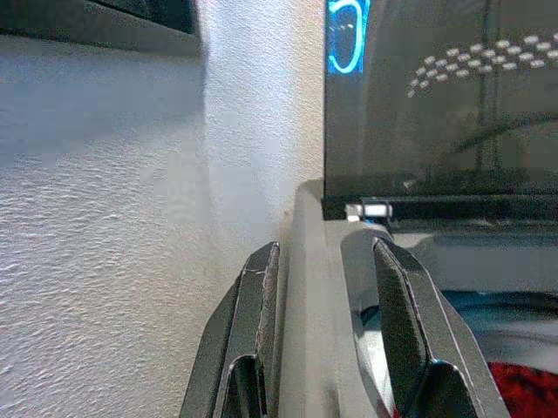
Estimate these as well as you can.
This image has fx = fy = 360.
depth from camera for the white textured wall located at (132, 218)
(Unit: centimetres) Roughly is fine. 27 centimetres
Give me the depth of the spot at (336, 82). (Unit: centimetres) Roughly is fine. 31 centimetres
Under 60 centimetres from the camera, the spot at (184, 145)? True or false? true
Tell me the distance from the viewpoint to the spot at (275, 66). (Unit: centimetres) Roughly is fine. 47 centimetres
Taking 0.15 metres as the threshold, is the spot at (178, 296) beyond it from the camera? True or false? true
